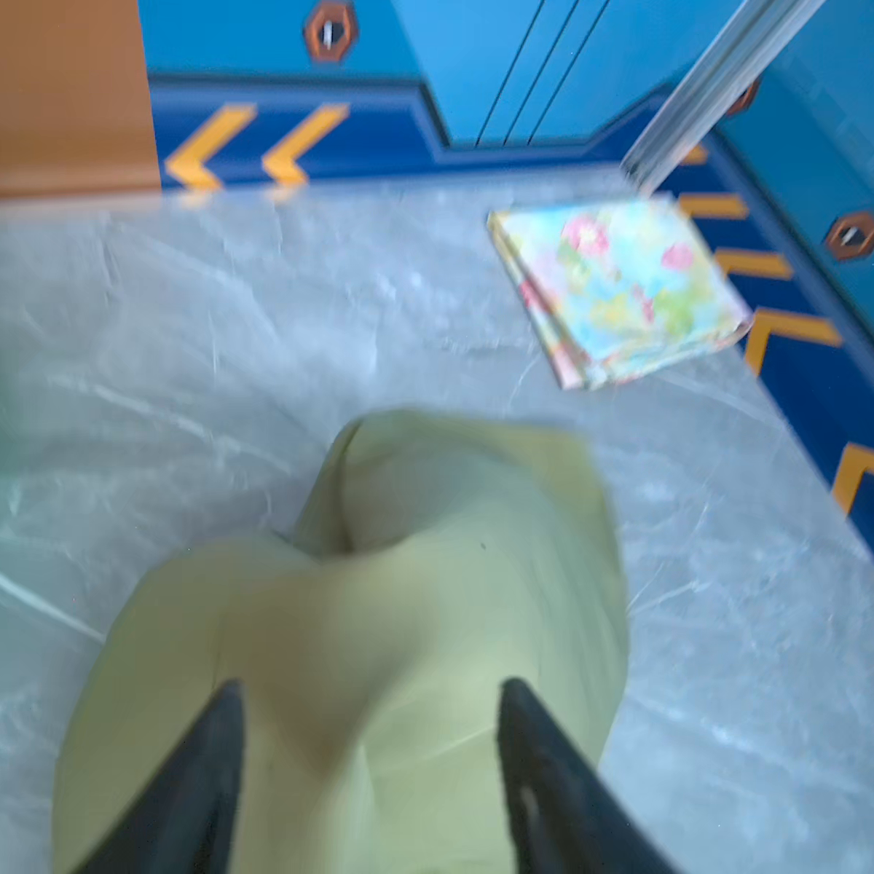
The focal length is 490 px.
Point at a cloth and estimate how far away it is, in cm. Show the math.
Location: (632, 301)
Endpoints: (596, 204), (654, 370)
Size in pixels = sqrt((654 - 596)**2 + (370 - 204)**2) = 176 px
True size ~ 17.5 cm
Distance = focal length * true size / size in pixels = 490 * 17.5 / 176 = 48.7 cm
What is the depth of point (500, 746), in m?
0.099
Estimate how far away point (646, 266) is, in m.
0.504
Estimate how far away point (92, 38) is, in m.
0.320
